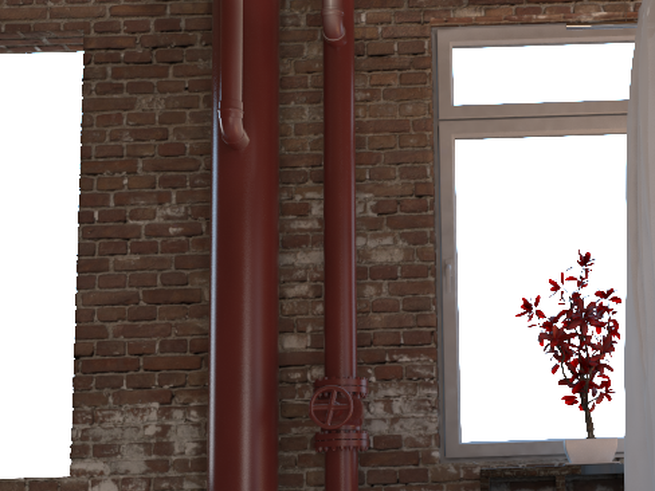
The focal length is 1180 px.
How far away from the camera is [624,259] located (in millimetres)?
4643

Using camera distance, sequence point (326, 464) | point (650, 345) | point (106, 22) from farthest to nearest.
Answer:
1. point (106, 22)
2. point (326, 464)
3. point (650, 345)

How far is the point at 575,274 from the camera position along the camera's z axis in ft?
15.3

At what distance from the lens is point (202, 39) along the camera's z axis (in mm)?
5020

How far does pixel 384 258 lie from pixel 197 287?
742mm

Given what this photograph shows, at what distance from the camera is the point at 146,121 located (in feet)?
16.3

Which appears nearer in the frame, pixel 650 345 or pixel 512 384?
pixel 650 345

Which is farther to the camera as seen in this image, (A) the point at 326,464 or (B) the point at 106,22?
(B) the point at 106,22

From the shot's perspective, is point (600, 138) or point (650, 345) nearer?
point (650, 345)

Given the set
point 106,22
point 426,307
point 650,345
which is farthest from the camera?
point 106,22

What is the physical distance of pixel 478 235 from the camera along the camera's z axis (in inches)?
187

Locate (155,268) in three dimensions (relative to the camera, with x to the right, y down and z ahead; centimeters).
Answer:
(-67, 10, 483)

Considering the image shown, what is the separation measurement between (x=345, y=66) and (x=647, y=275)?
197 centimetres

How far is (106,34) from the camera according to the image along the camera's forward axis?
509cm

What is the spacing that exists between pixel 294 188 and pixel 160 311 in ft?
2.34

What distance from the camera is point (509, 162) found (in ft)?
15.8

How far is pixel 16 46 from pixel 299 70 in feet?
4.09

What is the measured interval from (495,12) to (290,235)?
1236mm

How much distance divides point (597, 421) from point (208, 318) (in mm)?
1581

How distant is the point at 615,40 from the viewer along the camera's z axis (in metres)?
4.85

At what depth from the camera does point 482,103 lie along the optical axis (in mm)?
4877

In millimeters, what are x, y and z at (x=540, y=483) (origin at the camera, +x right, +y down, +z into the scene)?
(807, 907, 4410)

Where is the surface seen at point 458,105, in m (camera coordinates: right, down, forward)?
(0.54, -0.58, 4.88)
